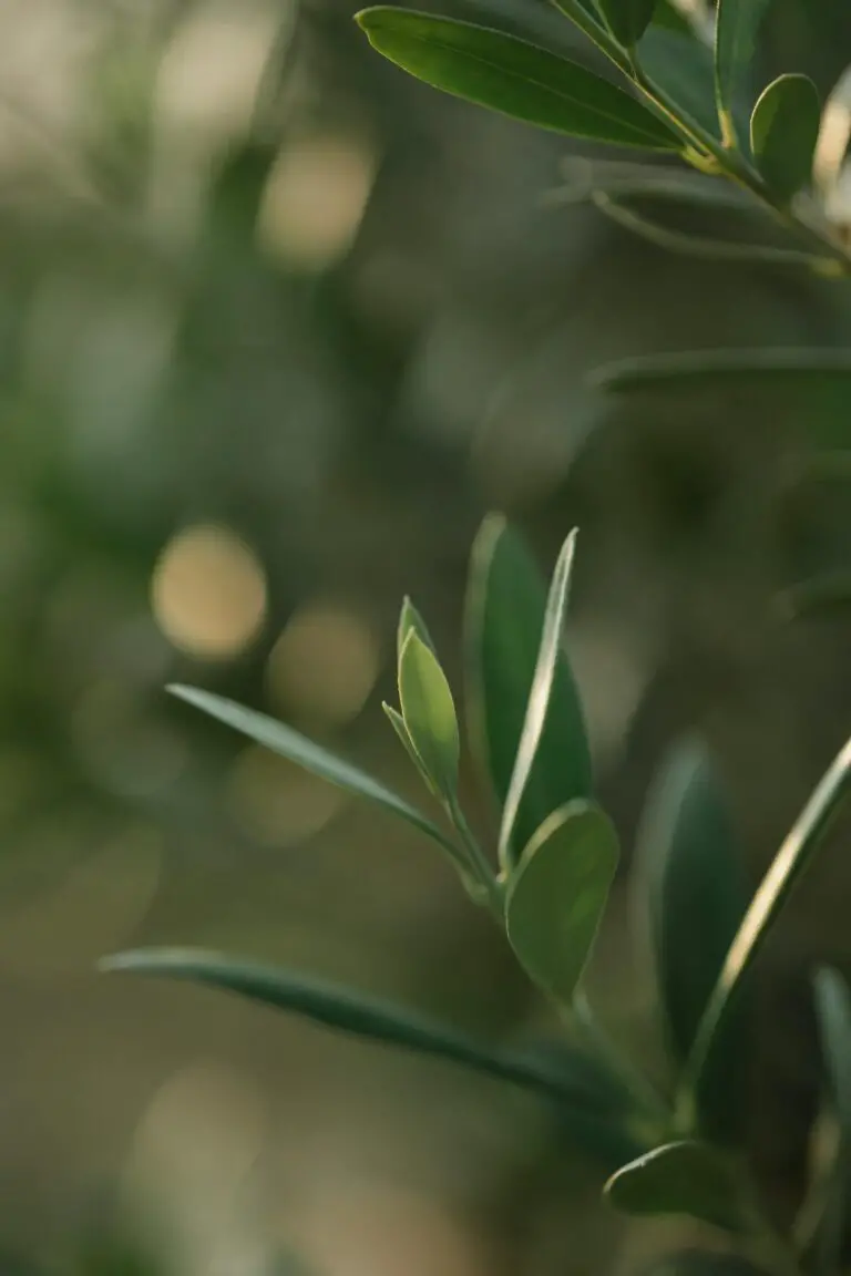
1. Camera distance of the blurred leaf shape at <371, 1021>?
The camera is 18.7 cm from the blurred leaf shape at <371, 1021>.
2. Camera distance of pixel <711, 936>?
The camera is 22.3 cm from pixel <711, 936>.
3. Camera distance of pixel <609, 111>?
The camera is 18.3 cm from pixel <609, 111>.
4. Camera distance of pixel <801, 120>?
The camera is 18.0 cm from pixel <801, 120>.
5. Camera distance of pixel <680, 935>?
The camera is 22.3 cm from pixel <680, 935>.
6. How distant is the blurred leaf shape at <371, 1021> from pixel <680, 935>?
They're about 5.0 cm apart.
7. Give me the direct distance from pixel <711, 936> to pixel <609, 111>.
About 9.4 cm, straight-line.
